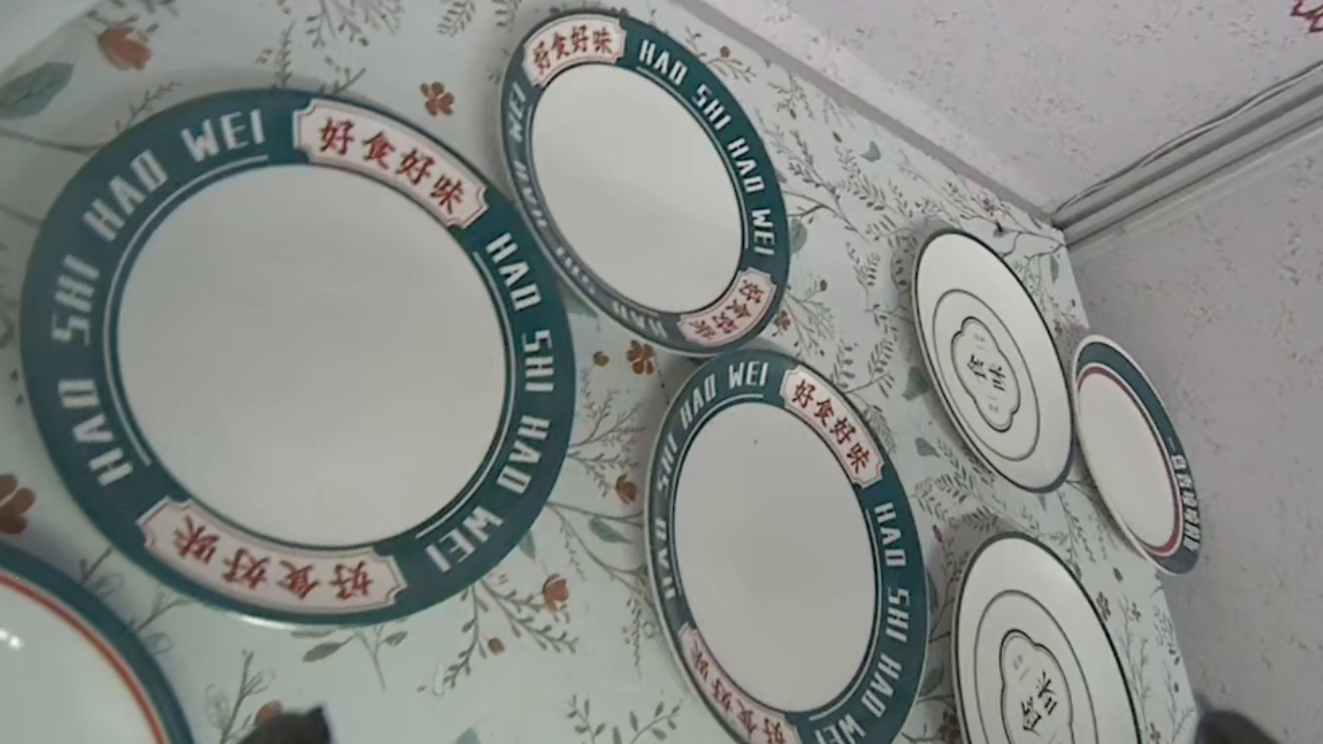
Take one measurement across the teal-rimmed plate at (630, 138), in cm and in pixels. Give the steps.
True size ≈ 17.7 cm
Edges: (557, 16), (735, 344)
Size in pixels = √((735 − 557)² + (344 − 16)²) = 373 px
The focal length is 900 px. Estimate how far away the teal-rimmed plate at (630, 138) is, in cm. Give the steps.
Distance = focal length × true size / size in pixels = 900 × 17.7 / 373 = 42.7 cm
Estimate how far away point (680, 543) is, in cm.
38.8
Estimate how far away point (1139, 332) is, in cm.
83.4
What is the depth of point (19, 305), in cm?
24.8
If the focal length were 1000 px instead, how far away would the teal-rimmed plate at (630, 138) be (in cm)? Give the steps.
Distance = focal length × true size / size in pixels = 1000 × 17.7 / 373 = 47.5 cm
